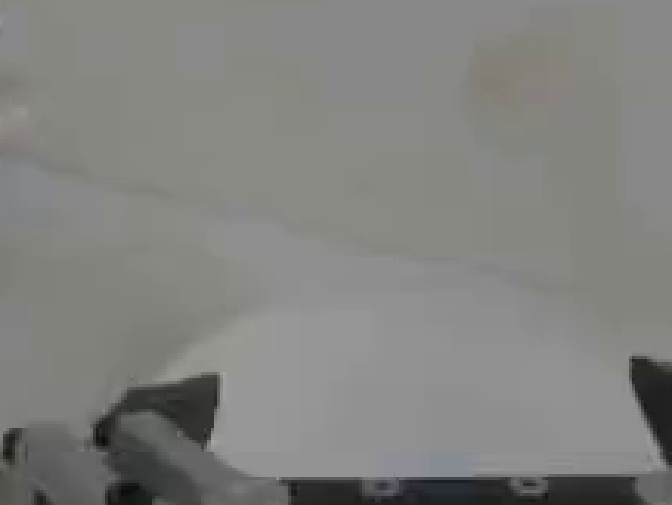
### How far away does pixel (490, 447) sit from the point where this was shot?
About 475 millimetres

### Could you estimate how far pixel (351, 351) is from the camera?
About 513 millimetres

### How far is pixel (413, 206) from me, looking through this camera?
About 697 millimetres

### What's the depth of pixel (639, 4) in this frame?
About 641 millimetres

